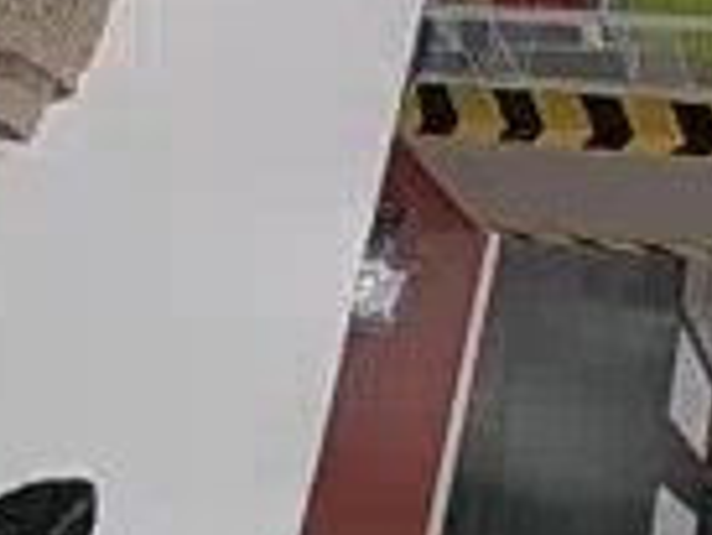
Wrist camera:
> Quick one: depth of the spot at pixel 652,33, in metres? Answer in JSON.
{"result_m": 1.553}
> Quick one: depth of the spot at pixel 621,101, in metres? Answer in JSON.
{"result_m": 2.223}
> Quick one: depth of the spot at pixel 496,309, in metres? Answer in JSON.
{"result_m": 3.414}
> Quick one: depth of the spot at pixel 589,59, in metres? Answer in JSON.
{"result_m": 2.283}
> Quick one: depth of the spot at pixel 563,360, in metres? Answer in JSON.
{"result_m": 4.153}
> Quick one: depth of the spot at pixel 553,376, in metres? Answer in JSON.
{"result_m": 4.034}
